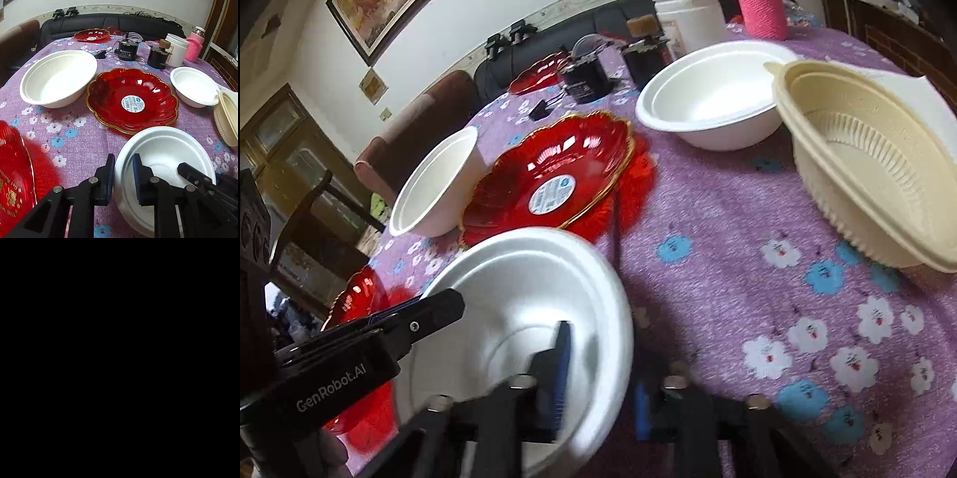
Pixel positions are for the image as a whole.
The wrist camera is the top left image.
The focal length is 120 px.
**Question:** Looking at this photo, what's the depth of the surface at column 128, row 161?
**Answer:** Approximately 0.118 m.

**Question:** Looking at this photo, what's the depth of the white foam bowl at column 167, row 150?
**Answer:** Approximately 0.148 m.

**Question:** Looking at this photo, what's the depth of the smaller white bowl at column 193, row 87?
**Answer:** Approximately 0.260 m.

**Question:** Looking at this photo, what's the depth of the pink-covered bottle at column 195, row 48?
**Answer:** Approximately 0.373 m.

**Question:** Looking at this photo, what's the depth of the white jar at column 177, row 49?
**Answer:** Approximately 0.300 m.

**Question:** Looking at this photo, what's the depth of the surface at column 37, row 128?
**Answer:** Approximately 0.167 m.

